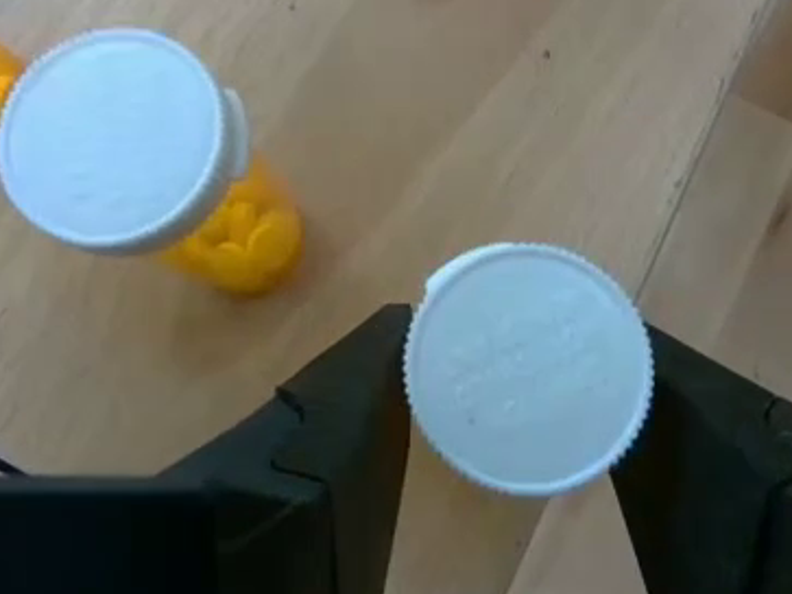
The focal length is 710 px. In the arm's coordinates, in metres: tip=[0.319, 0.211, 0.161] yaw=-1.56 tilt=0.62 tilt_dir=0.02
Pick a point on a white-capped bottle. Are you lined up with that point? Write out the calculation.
White-capped bottle: at (526, 363)
Spot straight below the gripper: (515, 340)
Error right in the image ≈ -0.002 m
Error up in the image ≈ -0.006 m
Image right, in the arm's axes = (cos(yaw), sin(yaw)) = (cos(-1.56), sin(-1.56)) = (0.011, -1.000)
Image up, in the arm's axes = (-sin(yaw), cos(yaw)) = (1.000, 0.011)
Move = error right · image right + error up · image up = -0.002 · (0.011, -1.000) + (-0.006) · (1.000, 0.011) = (-0.006, 0.002) m
New position = tip + move = (0.319, 0.211) + (-0.006, 0.002) = (0.313, 0.213) m
Length of the move = √((-0.006)² + 0.002²) = 0.006 m
Lined up (within 0.02 m)? 0.006 < 0.02, so yes
